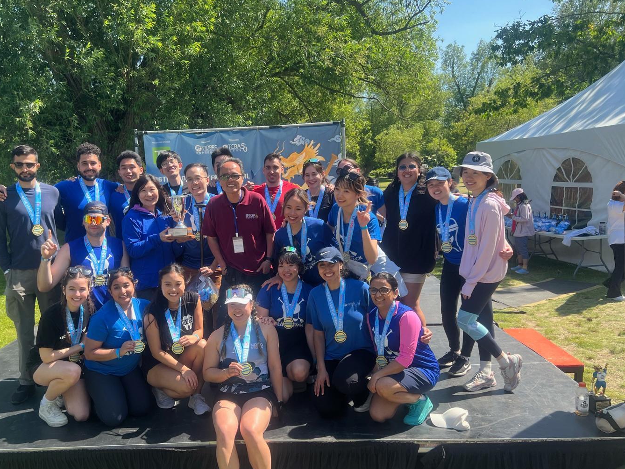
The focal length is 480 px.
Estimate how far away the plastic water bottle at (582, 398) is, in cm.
328.7
